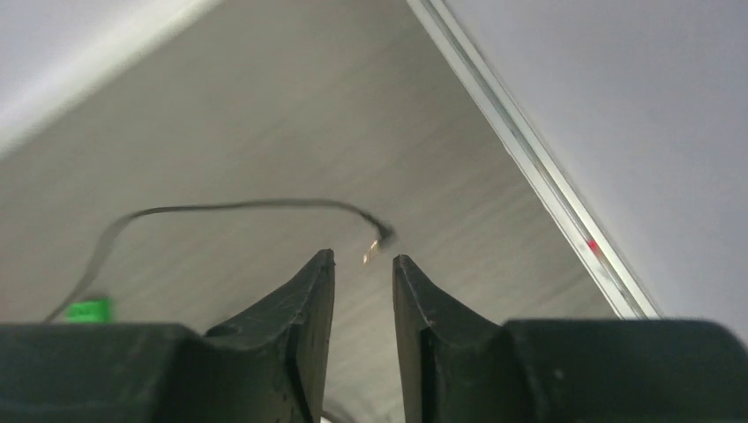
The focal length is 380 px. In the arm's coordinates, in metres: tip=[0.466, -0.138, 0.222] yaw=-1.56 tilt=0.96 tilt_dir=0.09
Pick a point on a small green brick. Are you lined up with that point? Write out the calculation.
Small green brick: pixel (92, 310)
Where the gripper would land if it went straight down: (389, 253)
Error right in the image ≈ -0.280 m
Error up in the image ≈ -0.055 m
Image right, in the arm's axes = (cos(yaw), sin(yaw)) = (cos(-1.56), sin(-1.56)) = (0.011, -1.000)
Image up, in the arm's axes = (-sin(yaw), cos(yaw)) = (1.000, 0.011)
Move = error right * image right + error up * image up = -0.280 * (0.011, -1.000) + (-0.055) * (1.000, 0.011) = (-0.058, 0.279) m
Goal = tip + move = (0.466, -0.138) + (-0.058, 0.279) = (0.408, 0.141) m
Distance to move = sqrt((-0.058)^2 + 0.279^2) = 0.285 m
Lined up (within 0.02 m)? 0.285 >= 0.02, so no
